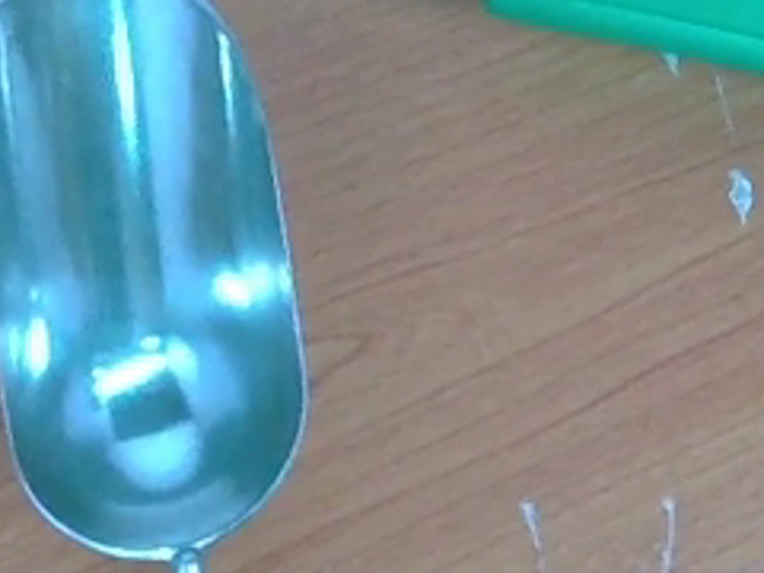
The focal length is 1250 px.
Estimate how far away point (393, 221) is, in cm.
29.4
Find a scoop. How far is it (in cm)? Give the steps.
Location: (128, 218)
Edge pixels: (12, 443), (305, 399)
Span in the image = sqrt((305 - 12)**2 + (443 - 399)**2) = 296 px
Physical span ~ 5.6 cm
Depth = focal length * physical span / span in the image = 1250 * 5.6 / 296 = 23.6 cm
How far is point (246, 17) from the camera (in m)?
0.305
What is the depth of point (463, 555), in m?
0.273
